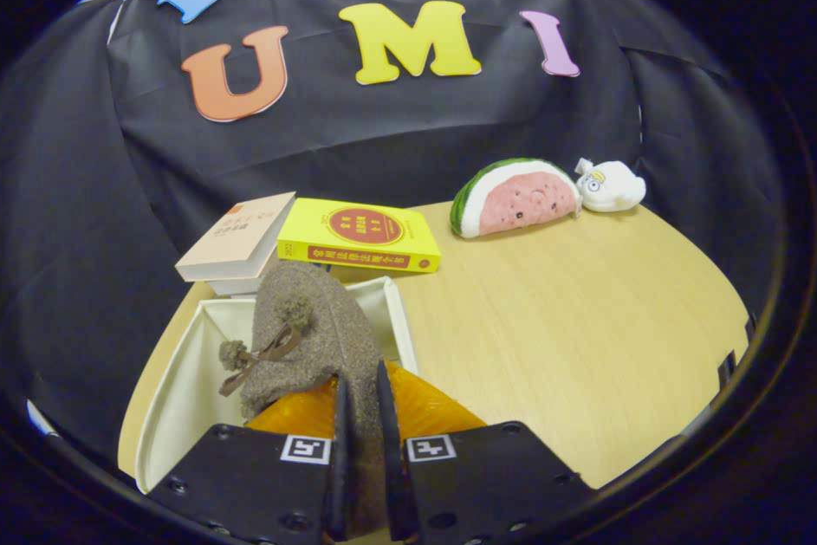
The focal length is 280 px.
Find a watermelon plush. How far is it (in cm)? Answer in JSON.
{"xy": [521, 194], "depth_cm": 47.5}
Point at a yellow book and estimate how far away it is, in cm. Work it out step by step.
Location: (340, 233)
Endpoints: (282, 227), (435, 243)
Span in the image = sqrt((435 - 282)^2 + (243 - 227)^2) = 154 px
Physical span: about 26.0 cm
Depth = focal length * physical span / span in the image = 280 * 26.0 / 154 = 47.3 cm
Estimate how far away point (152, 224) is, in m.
0.69
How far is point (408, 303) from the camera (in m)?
0.41
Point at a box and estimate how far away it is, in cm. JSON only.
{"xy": [191, 406], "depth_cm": 15.4}
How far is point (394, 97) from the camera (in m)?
0.65
